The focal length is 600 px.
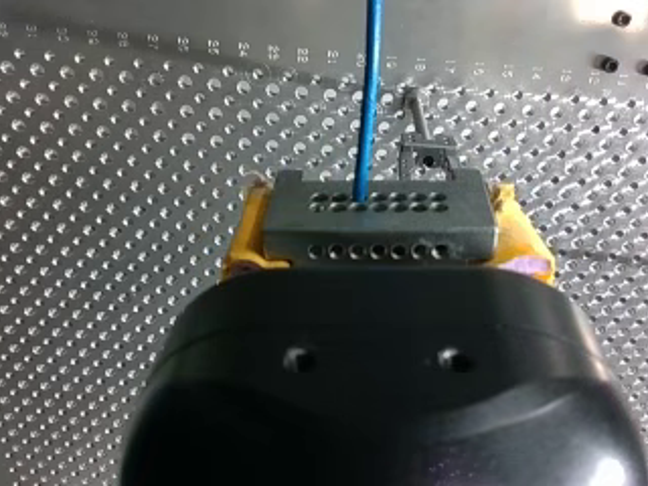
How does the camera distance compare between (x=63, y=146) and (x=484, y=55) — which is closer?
(x=484, y=55)

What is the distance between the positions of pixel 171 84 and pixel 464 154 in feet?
0.702

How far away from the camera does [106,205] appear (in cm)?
47.5

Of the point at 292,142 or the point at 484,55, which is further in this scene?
the point at 292,142

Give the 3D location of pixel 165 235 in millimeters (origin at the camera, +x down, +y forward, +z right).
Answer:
(-6, 487, -125)

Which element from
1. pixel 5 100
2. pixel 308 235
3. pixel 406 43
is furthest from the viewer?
pixel 5 100

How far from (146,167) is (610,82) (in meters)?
0.336

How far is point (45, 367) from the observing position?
21.86 inches

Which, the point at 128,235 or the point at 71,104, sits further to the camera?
the point at 128,235

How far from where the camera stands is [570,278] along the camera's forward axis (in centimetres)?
48.5

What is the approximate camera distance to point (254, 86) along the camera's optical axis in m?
0.426

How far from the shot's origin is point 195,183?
0.463 meters

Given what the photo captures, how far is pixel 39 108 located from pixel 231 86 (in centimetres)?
13.8

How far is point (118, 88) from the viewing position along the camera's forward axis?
1.420 feet

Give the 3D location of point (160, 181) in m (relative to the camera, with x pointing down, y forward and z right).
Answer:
(-0.046, 0.464, -0.122)

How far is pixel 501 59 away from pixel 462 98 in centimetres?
3.5

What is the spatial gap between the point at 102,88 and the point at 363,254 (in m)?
0.374

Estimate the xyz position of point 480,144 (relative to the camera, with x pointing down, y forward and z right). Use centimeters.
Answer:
(-7.2, 43.7, 11.4)

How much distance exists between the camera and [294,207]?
0.119 m

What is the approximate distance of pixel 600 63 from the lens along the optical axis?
1.329 ft

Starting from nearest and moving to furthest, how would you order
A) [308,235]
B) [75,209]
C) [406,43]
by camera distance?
1. [308,235]
2. [406,43]
3. [75,209]

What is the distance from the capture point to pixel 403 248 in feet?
0.370

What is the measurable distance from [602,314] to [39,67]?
0.471m
